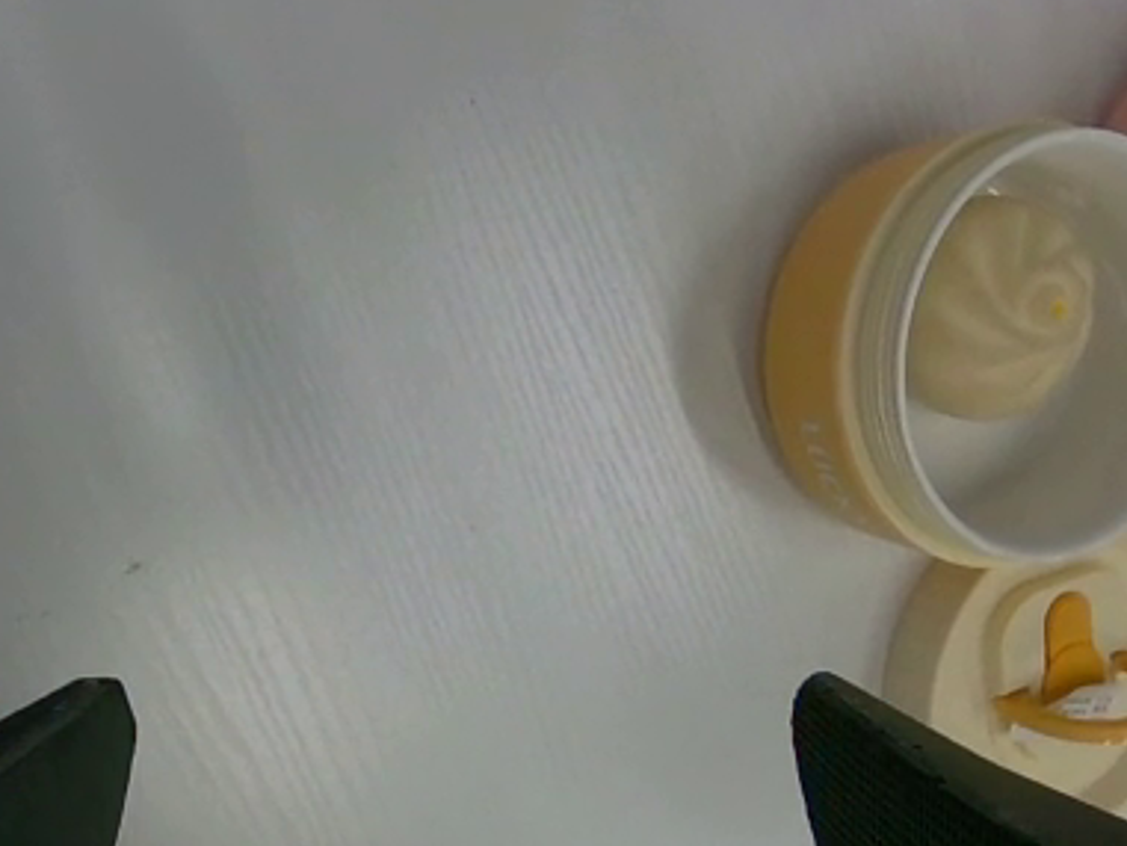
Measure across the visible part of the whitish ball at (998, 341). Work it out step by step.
Actual size: about 5.7 cm
Edges: (983, 420), (1026, 202)
Apparent size = sqrt((1026 - 983)^2 + (420 - 202)^2) = 222 px
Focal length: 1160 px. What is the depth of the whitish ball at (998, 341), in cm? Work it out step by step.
Distance = focal length * actual size / apparent size = 1160 * 5.7 / 222 = 29.8 cm
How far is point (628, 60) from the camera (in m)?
0.291
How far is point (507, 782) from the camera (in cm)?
31.9
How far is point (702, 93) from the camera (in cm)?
29.9
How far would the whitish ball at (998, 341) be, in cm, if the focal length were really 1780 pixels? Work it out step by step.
Distance = focal length * actual size / apparent size = 1780 * 5.7 / 222 = 45.7 cm
